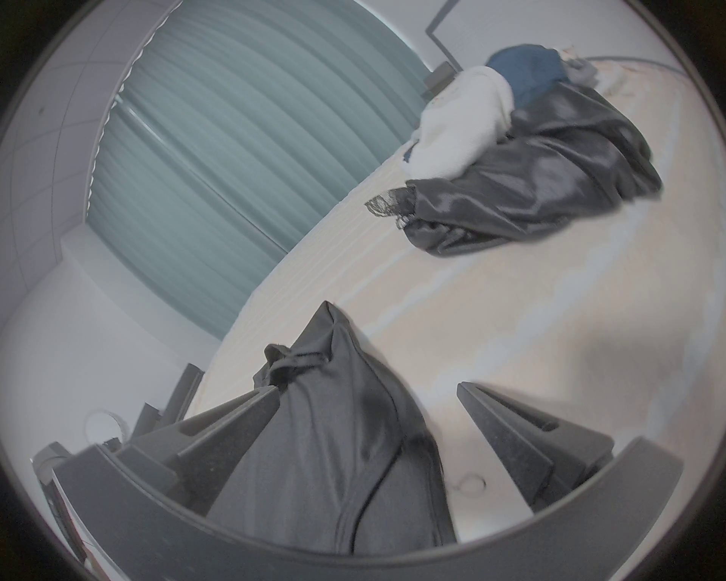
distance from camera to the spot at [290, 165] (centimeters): 118.1
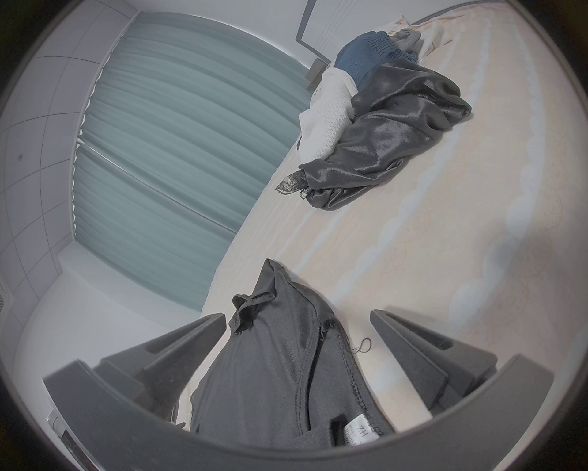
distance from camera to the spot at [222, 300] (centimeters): 56.5
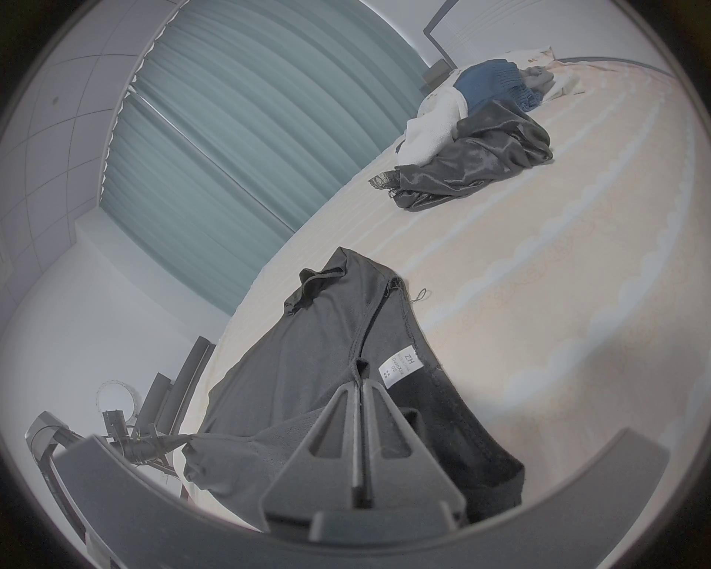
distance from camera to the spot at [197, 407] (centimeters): 51.3
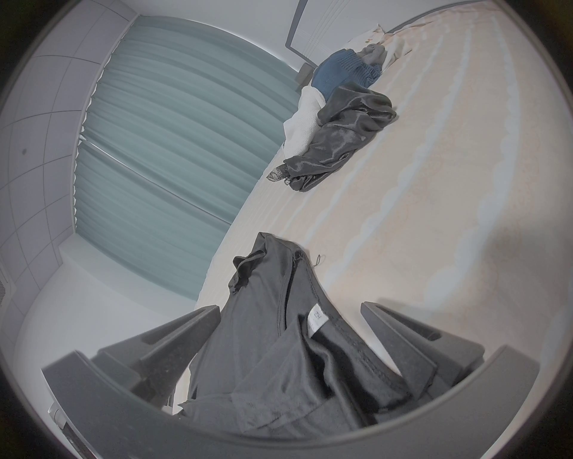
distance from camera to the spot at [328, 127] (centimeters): 21.5
